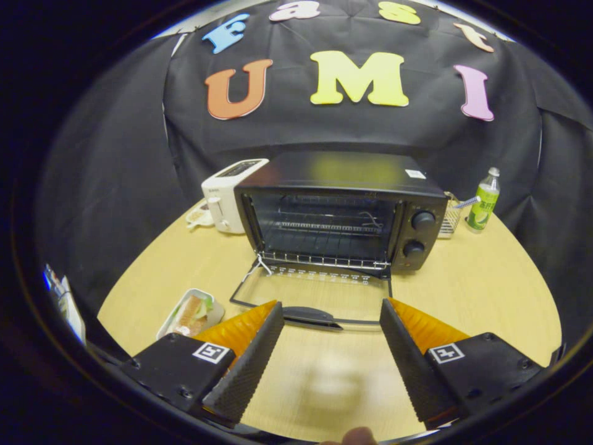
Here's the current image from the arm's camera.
Q: Depth of the wooden table @ [477, 290] from the viewer? Measure in inches. Number only.
A: 9.8
Q: What's the depth of the shallow white dish @ [215, 313] in this frame? Measure in inches. Number only.
A: 11.1
Q: For the green drink bottle @ [483, 201] and the surface at [414, 177], whose distance to the camera is larger?
A: green drink bottle @ [483, 201]
